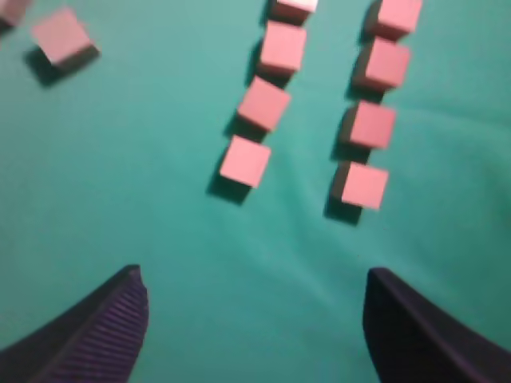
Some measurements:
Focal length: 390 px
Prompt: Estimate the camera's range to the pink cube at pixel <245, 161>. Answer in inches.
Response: 11.2 in

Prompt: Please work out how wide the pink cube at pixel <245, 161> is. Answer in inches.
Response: 1.2 in

